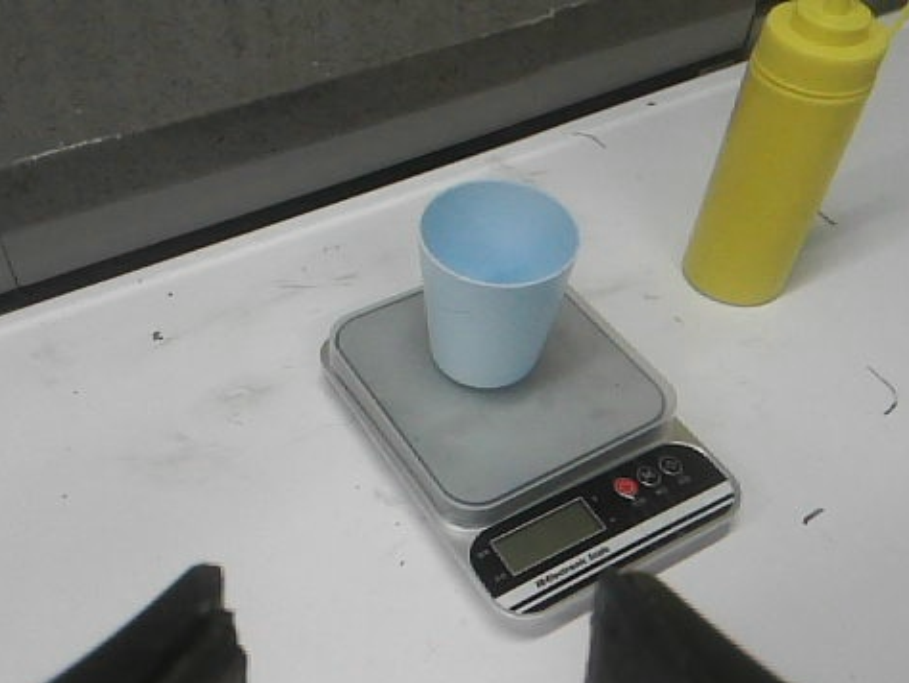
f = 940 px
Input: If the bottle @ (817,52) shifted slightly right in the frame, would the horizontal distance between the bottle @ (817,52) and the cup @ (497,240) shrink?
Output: no
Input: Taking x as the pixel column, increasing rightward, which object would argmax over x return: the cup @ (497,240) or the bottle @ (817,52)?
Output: the bottle
